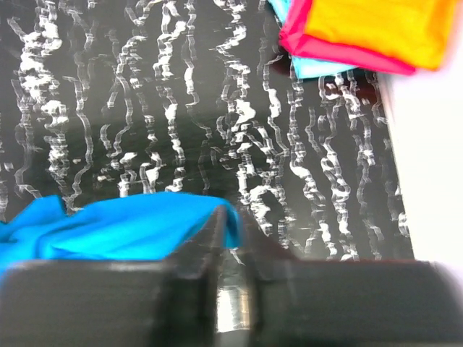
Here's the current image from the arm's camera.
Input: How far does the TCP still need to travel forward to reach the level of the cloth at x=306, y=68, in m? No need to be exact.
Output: Roughly 0.38 meters.
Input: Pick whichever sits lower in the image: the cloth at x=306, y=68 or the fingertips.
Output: The fingertips are lower in the image.
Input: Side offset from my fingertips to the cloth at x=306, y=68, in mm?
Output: 128 millimeters right, roughly.
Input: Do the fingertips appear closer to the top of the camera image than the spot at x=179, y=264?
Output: Yes.
